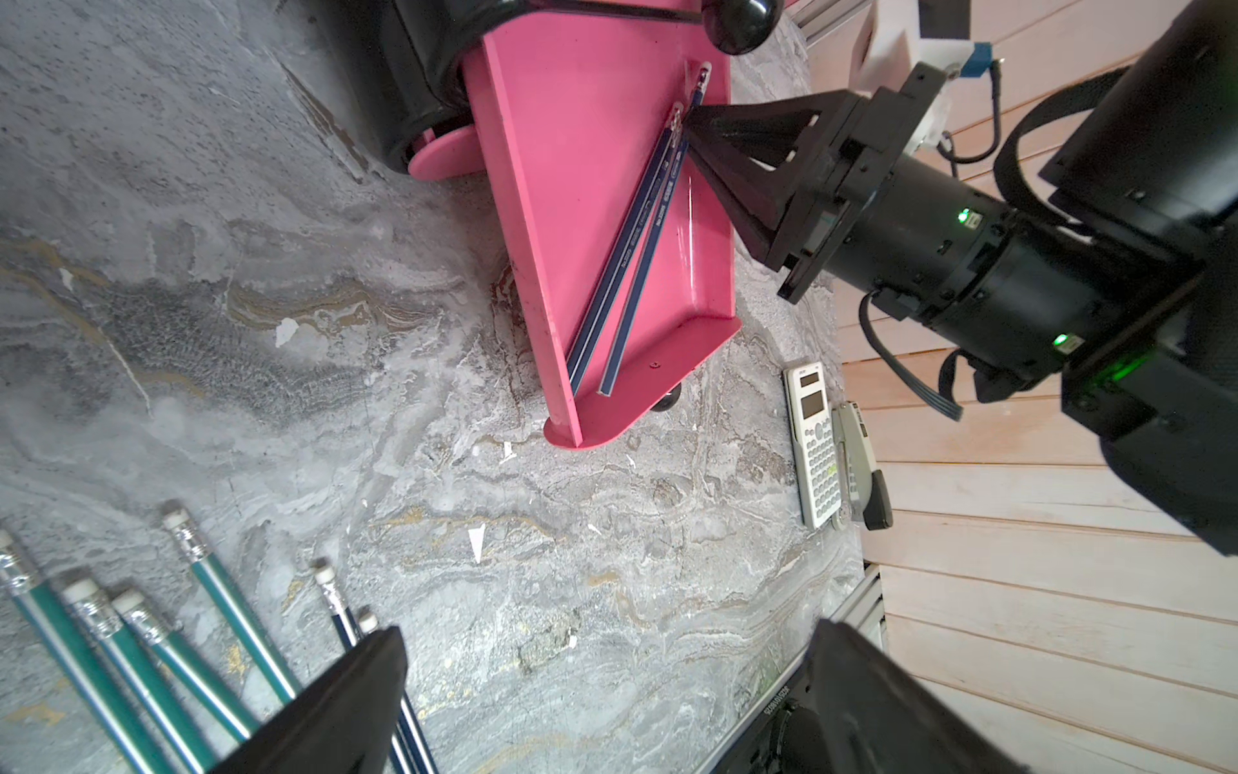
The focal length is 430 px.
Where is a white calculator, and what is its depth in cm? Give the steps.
Position in the image: (806, 377)
Endpoints: (803, 365), (824, 522)
Size in pixels = sqrt((824 - 803)**2 + (522 - 365)**2) = 158 px
Physical size ~ 17.0 cm
Depth = focal length * physical size / size in pixels = 430 * 17.0 / 158 = 46.3 cm
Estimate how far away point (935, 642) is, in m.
0.60
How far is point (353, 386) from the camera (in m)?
0.20
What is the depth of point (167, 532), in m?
0.16
